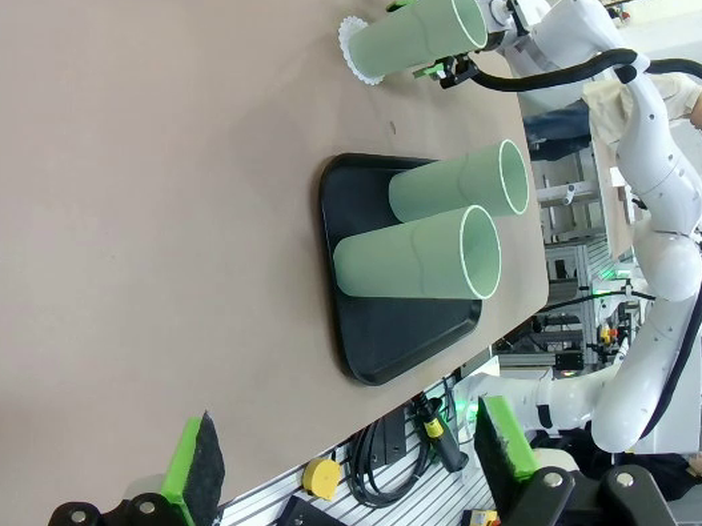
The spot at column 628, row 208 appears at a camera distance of 252.8 centimetres.
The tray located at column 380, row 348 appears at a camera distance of 56.1 centimetres.
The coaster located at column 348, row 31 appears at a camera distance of 57.1 centimetres.
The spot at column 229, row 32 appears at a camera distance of 42.7 centimetres.
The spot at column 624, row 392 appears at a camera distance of 77.4 centimetres.
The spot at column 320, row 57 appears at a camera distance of 52.7 centimetres.
